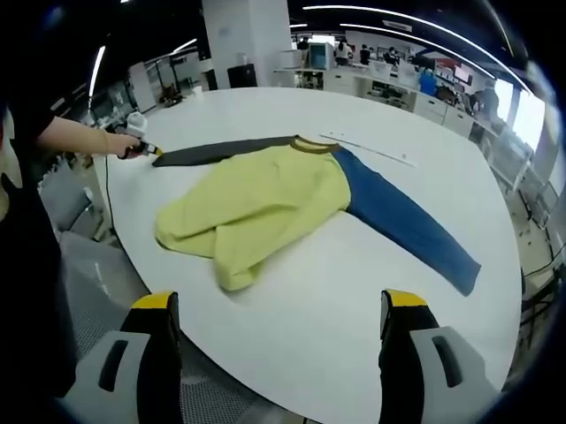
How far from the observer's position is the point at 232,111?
76.1 centimetres

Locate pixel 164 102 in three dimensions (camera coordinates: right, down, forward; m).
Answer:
(-3.796, -3.670, 4.515)

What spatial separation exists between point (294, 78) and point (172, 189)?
11.427 feet

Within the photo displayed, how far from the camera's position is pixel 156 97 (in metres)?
4.251

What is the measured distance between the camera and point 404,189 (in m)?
0.341

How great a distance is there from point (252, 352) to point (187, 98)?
1.862m

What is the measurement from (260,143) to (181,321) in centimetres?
46.8

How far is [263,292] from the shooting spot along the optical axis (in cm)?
24.0

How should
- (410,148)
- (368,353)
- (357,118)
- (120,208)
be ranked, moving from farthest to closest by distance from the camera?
1. (357,118)
2. (410,148)
3. (120,208)
4. (368,353)

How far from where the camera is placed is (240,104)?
2.734 feet

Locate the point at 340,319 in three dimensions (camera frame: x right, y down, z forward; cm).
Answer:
(7.9, 13.7, 20.3)

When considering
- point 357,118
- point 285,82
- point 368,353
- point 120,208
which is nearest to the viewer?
point 368,353

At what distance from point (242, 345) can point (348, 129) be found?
624 mm

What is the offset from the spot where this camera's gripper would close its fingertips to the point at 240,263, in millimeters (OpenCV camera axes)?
(-63, 13, 115)

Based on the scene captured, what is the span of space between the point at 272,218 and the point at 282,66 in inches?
107.88

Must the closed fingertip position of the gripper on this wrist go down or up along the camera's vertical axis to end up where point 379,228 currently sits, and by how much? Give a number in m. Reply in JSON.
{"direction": "up", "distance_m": 0.029}

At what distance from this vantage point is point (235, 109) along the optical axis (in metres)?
0.776

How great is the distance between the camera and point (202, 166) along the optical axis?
467 millimetres

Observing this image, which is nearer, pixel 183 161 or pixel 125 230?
pixel 125 230

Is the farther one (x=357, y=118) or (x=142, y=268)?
(x=357, y=118)

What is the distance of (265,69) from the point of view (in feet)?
7.408

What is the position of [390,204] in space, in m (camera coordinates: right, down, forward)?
(0.215, -0.016, 0.317)

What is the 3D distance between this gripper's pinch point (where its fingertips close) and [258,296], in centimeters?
13.0

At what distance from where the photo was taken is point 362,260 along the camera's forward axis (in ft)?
0.835

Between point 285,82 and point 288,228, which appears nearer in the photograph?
point 288,228

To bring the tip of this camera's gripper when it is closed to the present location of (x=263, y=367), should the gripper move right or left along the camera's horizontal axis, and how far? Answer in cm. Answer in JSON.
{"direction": "left", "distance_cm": 3.1}

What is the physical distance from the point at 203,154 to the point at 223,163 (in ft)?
0.367
